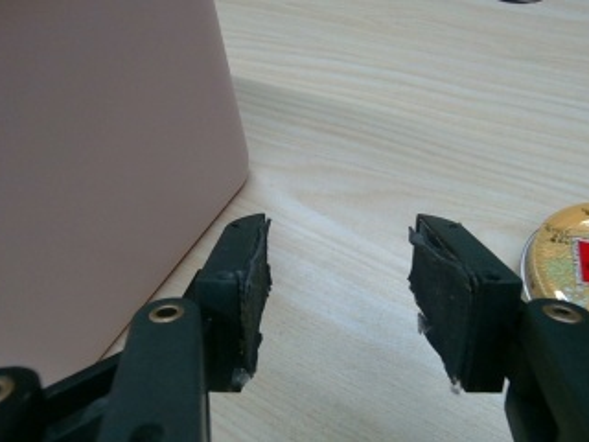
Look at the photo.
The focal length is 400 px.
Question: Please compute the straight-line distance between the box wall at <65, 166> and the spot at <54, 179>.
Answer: 0.005 m

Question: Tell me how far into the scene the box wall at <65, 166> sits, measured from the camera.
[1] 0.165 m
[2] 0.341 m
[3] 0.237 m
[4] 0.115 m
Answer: [4]

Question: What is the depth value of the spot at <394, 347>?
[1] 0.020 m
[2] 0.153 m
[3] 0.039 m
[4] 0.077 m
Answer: [2]

